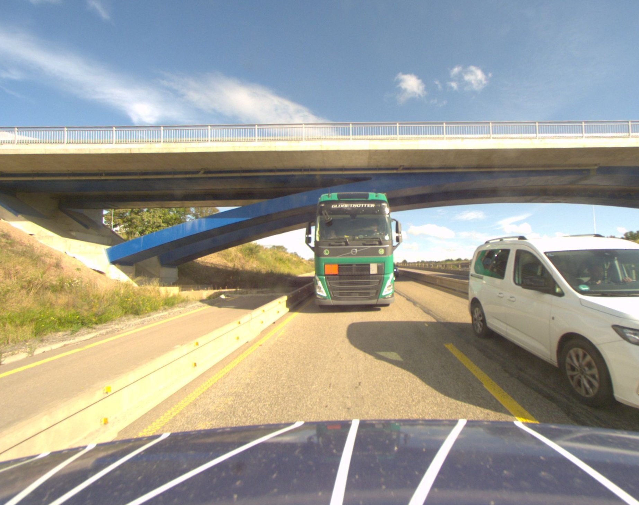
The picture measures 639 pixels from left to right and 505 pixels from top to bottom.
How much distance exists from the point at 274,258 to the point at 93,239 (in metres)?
23.1

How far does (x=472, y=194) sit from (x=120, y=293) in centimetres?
2240

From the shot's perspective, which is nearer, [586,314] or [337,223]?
[586,314]

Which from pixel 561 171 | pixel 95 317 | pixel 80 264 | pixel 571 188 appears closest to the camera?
pixel 95 317

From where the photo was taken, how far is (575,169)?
17.1 m

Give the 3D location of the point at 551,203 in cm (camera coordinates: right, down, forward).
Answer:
(1920, -408, 2398)

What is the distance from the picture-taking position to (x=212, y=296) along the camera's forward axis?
53.5 ft

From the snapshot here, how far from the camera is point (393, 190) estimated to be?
60.8ft

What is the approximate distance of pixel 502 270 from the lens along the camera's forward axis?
4701 millimetres

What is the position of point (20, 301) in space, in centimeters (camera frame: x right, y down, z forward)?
(-693, 118, 832)

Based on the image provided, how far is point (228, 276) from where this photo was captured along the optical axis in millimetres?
31628

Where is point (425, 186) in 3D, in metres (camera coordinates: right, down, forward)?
(6.45, -3.95, 18.35)

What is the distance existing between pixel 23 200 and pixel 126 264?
29.7 ft

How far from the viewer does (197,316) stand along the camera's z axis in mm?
10757

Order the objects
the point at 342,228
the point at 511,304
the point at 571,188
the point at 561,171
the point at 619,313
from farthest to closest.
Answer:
the point at 571,188 > the point at 561,171 > the point at 342,228 > the point at 511,304 > the point at 619,313

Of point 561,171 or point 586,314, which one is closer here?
point 586,314

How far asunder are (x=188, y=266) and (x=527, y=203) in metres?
32.1

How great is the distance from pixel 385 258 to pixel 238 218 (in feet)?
39.8

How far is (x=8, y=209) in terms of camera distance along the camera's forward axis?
2104 cm

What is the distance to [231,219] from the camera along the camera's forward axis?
19486 mm

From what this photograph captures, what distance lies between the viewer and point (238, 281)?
30.7m

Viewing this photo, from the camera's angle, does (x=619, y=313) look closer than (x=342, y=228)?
Yes

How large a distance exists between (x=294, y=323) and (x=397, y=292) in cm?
770
